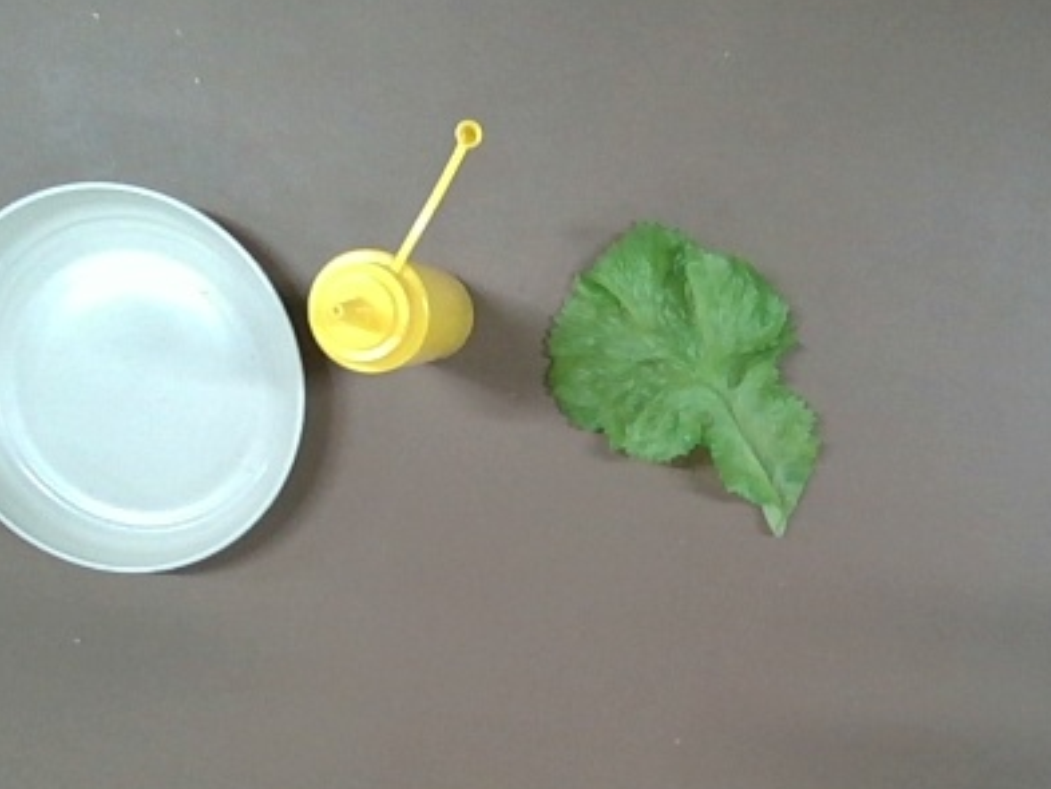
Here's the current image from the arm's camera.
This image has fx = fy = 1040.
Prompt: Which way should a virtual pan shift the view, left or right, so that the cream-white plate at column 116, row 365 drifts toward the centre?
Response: left

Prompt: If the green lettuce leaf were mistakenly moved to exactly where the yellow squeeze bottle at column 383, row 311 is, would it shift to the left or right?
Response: left

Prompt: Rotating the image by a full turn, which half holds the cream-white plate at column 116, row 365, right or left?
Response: left

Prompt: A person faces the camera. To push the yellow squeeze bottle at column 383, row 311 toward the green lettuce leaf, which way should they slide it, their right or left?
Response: left

